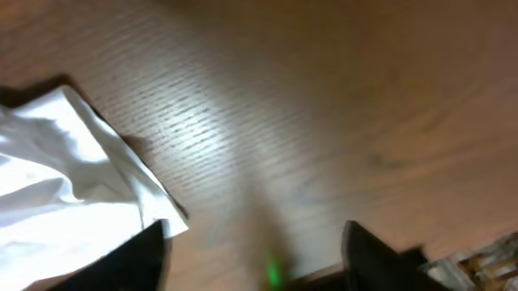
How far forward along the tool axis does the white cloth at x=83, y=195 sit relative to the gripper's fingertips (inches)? 2.1
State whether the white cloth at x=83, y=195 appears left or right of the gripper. left
